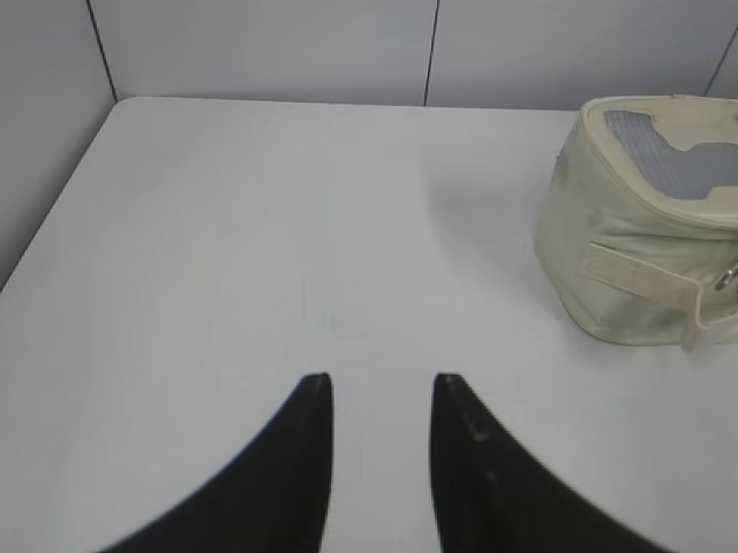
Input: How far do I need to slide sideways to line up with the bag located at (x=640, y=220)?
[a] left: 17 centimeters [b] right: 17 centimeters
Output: b
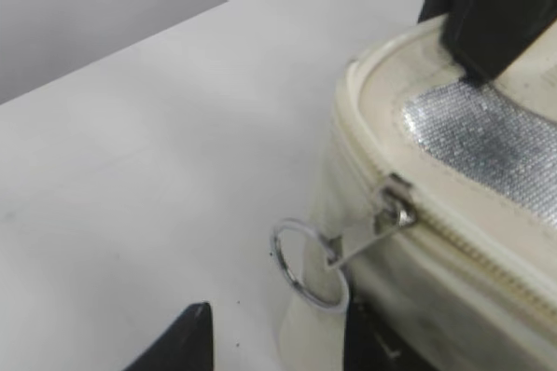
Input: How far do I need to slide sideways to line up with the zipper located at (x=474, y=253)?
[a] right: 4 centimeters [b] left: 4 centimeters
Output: a
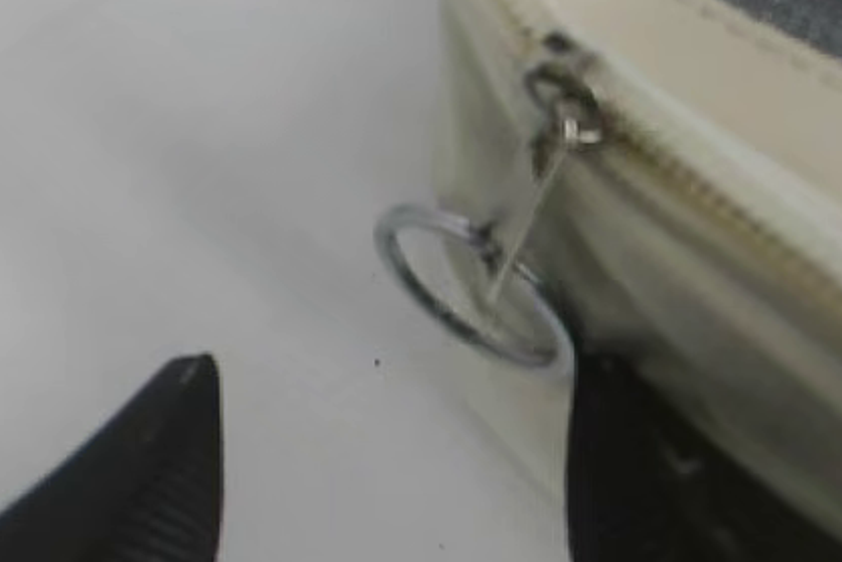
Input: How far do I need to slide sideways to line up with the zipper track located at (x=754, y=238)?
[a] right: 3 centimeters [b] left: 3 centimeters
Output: a
